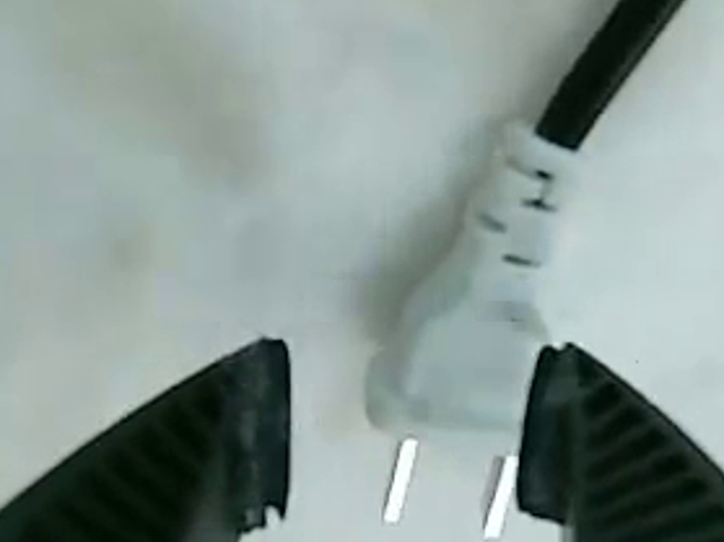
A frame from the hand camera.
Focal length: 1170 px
Let me know the depth of the point at [590, 382]. (in inches) No need to be exact.
=> 5 inches from the camera.
Compute the norm of the vector from the point at [590, 382] to the point at [11, 341]. (in inches) No need to be exact.
=> About 3 inches apart.
The point at [564, 395] vs the point at [11, 341]: is the first one farther from the camera? (Y/N)
=> N.
depth of the point at [6, 117]
(in inches) No need to be exact.
=> 5 inches from the camera.
Where along the depth axis is the point at [286, 234], counting from the camera in inches? No need to be exact.
=> About 5 inches.
How far back from the lens is the point at [258, 125] in inches? No need to be exact.
=> 5 inches.
